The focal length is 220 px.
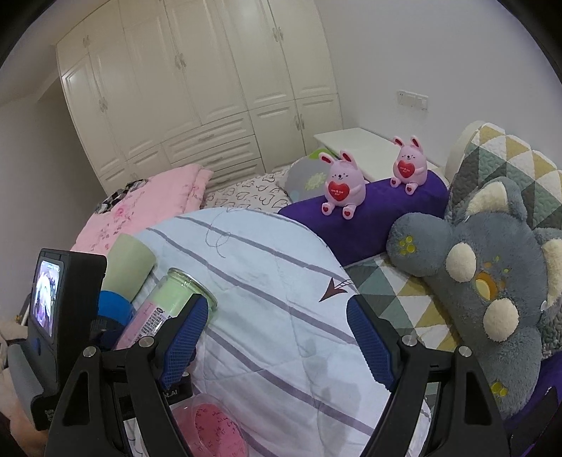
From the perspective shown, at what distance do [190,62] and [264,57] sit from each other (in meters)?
0.585

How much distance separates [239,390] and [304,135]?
6.296ft

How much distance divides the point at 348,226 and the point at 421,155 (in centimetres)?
31.0

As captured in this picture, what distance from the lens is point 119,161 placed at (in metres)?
1.528

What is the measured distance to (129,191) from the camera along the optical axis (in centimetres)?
116.1

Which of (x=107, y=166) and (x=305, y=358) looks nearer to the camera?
(x=305, y=358)

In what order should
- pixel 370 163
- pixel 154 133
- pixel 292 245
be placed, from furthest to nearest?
pixel 154 133 > pixel 370 163 > pixel 292 245

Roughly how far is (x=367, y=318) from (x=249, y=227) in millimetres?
267

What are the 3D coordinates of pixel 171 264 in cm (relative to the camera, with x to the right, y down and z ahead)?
(-17.1, 5.5, 30.9)

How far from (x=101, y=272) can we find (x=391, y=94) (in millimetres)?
1392

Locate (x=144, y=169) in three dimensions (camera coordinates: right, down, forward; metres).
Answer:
(-1.222, -0.548, 1.647)

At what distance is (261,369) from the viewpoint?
16.5cm

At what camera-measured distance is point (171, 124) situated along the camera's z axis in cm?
149.9

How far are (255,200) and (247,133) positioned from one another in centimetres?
78.5

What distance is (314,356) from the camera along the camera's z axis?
166 millimetres

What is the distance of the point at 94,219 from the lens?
104.4cm

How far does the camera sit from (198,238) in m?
0.344

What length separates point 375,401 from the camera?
0.121m

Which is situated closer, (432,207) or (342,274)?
(342,274)

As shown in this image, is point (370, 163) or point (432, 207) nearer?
point (432, 207)

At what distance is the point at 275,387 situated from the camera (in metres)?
0.149

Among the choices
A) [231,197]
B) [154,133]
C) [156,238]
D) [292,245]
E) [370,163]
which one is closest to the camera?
[292,245]

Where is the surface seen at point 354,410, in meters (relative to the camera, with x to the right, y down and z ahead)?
(0.059, 0.140, 0.119)
